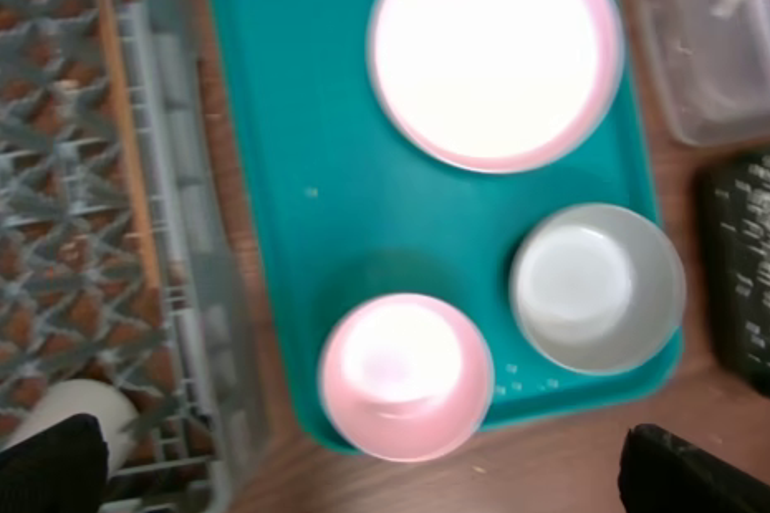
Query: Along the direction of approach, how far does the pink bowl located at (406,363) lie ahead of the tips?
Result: 252 millimetres.
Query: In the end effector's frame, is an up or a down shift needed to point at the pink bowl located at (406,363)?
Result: Down.
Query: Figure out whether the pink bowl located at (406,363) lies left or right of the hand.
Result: Right.
